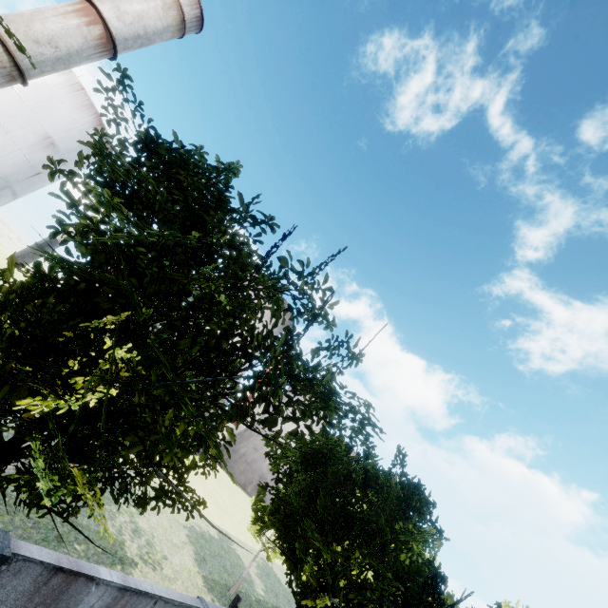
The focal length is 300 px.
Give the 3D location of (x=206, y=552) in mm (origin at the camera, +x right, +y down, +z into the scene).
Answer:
(-6491, 16561, 20266)

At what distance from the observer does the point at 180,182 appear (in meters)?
4.86

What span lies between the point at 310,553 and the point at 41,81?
3442 inches

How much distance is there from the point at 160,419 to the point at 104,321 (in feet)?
7.33

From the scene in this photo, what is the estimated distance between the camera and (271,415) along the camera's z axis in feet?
14.0

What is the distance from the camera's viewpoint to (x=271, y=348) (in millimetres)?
3699

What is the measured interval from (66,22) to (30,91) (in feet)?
123

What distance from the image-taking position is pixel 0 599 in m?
2.23

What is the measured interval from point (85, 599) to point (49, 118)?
86.0 meters

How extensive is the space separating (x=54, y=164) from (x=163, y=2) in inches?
2081

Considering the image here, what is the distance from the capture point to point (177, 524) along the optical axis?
20047 mm

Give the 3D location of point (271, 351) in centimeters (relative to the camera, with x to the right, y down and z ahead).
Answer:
(-40, 58, 368)

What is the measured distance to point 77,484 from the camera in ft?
14.8

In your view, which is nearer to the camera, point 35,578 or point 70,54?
point 35,578

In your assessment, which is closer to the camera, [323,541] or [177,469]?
[177,469]

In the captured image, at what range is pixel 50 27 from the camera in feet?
106

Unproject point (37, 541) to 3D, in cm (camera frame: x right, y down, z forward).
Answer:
(-788, 701, 899)

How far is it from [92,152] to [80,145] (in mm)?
82717

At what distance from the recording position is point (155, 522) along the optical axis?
17.3 metres

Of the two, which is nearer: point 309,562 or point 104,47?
point 309,562

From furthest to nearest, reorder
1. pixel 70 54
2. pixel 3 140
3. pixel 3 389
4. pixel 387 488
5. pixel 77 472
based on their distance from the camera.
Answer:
1. pixel 3 140
2. pixel 70 54
3. pixel 387 488
4. pixel 77 472
5. pixel 3 389

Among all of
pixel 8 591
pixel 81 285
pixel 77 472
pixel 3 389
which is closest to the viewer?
pixel 8 591

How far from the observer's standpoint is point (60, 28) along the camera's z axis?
108ft
